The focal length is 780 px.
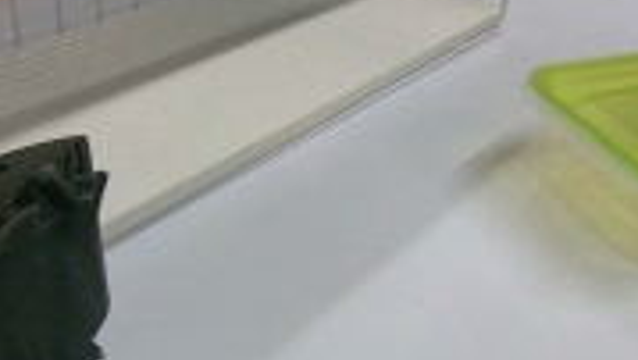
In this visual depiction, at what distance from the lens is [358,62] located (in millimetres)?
436

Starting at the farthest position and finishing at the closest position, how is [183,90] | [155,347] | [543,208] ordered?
[183,90], [543,208], [155,347]

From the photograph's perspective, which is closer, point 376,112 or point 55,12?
point 376,112

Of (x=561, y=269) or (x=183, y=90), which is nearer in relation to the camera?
(x=561, y=269)

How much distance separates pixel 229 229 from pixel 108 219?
4.8 centimetres

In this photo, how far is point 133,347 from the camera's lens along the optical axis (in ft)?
0.905

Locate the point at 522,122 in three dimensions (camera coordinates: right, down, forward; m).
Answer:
(0.112, -0.031, 0.414)

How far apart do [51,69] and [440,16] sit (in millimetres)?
237

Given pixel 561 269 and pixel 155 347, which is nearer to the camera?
pixel 155 347

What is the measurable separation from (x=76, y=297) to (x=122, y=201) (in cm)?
23.9

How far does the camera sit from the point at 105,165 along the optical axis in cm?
34.1

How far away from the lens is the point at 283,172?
0.368 meters

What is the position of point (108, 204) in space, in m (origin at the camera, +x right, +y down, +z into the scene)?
(-0.082, 0.009, 0.320)

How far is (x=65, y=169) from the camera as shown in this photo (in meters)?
0.086

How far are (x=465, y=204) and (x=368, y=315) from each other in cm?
8.6

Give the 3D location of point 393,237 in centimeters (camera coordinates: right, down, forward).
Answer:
(3.3, 2.4, 33.0)

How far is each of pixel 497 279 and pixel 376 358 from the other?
0.066 metres

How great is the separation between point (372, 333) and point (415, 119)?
15.9 cm

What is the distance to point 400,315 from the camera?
0.291 m

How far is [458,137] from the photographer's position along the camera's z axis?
400 millimetres

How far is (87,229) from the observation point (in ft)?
0.294

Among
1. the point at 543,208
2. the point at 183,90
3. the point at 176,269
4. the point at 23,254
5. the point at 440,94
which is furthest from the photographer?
the point at 440,94

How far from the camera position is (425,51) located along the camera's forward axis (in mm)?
454
